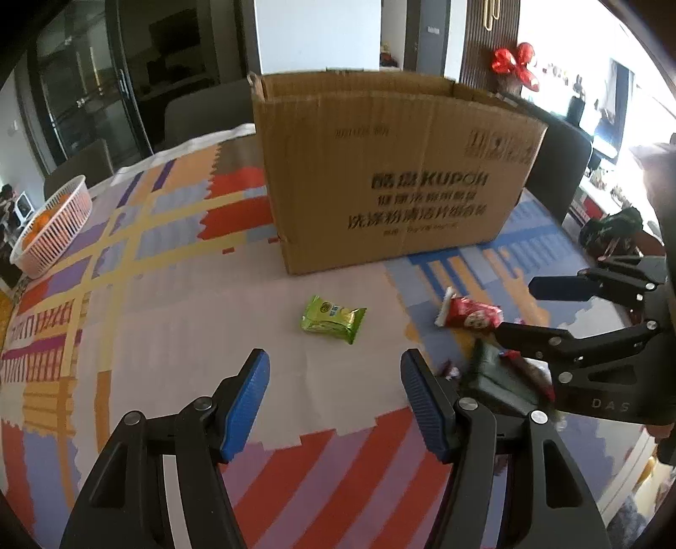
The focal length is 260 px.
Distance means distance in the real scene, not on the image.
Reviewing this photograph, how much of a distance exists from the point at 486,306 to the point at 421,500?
153 millimetres

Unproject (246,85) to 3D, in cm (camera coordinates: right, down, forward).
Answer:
(-23.4, -53.8, 50.8)

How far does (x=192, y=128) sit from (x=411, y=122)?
0.67 metres

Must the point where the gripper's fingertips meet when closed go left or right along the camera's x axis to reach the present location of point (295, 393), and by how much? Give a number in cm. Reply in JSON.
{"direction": "left", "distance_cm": 2.7}

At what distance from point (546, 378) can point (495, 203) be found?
0.514ft

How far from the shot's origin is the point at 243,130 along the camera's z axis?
47.0cm

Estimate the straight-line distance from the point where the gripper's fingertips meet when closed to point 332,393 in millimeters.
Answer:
52

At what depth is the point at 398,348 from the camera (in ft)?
0.61

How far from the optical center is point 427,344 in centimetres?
18.6

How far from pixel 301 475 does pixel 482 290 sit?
0.21 metres

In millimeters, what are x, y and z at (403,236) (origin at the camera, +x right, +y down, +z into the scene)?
(57, -42, 210)

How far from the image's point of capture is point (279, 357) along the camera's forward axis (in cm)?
18.3

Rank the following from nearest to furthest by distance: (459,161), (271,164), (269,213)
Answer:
1. (271,164)
2. (459,161)
3. (269,213)

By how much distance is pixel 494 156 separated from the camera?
15.2 centimetres

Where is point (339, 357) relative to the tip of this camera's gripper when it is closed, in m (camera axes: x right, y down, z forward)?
(0.004, 0.016, 0.052)

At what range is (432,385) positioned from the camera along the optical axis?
0.08 meters

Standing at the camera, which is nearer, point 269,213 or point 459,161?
point 459,161

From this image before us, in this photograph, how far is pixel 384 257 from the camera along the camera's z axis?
22.8 centimetres

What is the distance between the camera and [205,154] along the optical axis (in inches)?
16.02

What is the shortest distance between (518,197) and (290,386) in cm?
26.1

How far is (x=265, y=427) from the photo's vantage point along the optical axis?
5.99 inches

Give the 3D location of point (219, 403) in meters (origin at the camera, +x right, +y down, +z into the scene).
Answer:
(-0.039, 0.040, 0.076)

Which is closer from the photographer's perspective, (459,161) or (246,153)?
(459,161)

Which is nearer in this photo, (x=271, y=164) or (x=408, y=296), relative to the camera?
(x=271, y=164)

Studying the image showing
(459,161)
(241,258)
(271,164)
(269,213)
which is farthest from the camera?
(269,213)

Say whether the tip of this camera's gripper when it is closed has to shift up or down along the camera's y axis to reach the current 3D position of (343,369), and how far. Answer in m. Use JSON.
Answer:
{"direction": "down", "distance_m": 0.023}

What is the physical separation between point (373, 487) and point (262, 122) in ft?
0.73
